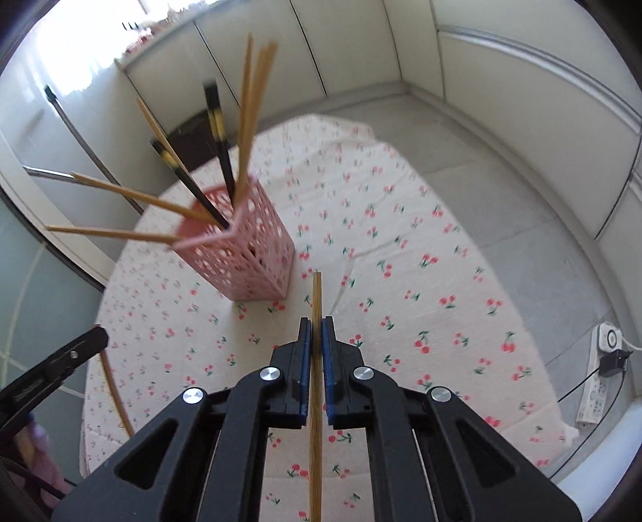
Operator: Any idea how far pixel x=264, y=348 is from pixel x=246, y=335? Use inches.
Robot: 1.0 in
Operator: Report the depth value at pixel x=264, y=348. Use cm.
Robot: 22.0 cm
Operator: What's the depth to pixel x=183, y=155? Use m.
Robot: 0.855 m
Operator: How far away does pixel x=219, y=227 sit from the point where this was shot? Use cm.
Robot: 22.0 cm
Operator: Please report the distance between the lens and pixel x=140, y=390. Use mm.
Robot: 231 mm
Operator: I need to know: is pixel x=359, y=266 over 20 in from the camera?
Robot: No
